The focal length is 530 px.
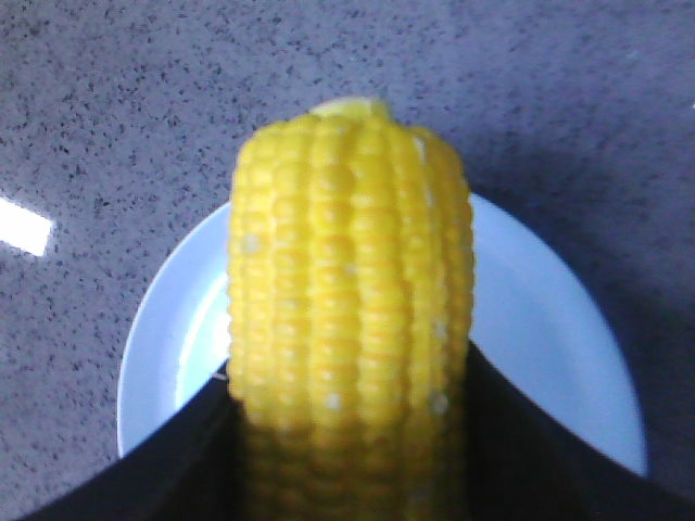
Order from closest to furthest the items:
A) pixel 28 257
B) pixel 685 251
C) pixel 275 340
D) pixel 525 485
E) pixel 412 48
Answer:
pixel 525 485
pixel 275 340
pixel 685 251
pixel 412 48
pixel 28 257

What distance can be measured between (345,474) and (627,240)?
0.500ft

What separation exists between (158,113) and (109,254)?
67mm

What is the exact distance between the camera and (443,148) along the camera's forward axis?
0.100 metres

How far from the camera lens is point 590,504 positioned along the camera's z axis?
0.200ft

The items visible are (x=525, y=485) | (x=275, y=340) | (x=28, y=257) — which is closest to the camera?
(x=525, y=485)

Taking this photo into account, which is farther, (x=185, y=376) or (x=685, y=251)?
(x=185, y=376)

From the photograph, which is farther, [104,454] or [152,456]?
[104,454]

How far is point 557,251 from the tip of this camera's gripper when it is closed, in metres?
0.114

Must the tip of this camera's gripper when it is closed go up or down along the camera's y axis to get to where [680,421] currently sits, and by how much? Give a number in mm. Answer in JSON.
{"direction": "down", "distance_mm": 26}

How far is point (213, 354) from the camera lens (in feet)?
0.722

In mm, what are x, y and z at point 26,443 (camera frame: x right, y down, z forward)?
(-142, 88, 242)

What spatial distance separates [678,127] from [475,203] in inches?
3.13

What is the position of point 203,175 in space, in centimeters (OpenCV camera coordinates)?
(-6.1, -3.2, 23.2)

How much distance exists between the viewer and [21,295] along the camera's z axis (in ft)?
0.814

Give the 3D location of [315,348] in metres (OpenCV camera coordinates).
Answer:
(-0.005, 0.016, 0.086)

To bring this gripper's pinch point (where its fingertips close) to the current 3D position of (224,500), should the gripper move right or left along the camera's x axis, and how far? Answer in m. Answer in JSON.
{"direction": "left", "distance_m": 0.018}

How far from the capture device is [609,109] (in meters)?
0.199

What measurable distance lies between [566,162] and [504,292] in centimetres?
5.4

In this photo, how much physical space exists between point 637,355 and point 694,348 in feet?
0.058

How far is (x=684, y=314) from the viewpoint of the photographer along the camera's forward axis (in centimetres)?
18.4

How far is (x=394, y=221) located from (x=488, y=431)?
0.116 ft

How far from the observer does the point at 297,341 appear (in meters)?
0.086

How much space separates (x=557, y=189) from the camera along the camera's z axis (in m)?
0.199

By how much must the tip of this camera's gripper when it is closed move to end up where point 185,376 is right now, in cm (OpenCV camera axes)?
(-6.8, 2.1, 10.4)

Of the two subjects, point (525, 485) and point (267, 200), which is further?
point (267, 200)

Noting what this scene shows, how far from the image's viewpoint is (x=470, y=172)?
207 mm
